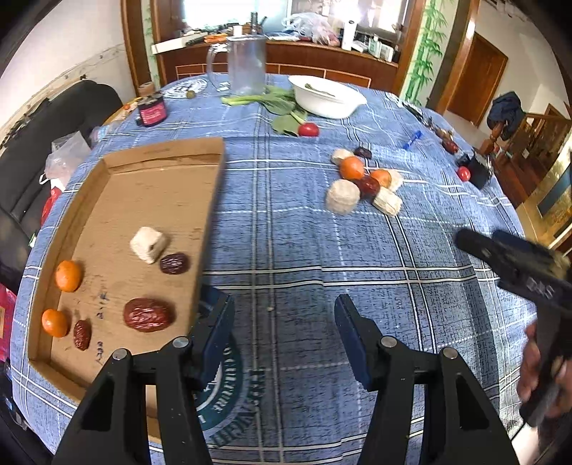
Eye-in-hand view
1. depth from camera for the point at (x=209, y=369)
~6.9 cm
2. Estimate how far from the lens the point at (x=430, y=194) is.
~27.0 cm
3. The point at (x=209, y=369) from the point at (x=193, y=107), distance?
~47.1 cm
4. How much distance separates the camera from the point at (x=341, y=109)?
~33.0 cm
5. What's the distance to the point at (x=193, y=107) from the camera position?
~36.9 cm
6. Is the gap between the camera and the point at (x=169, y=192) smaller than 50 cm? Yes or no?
yes
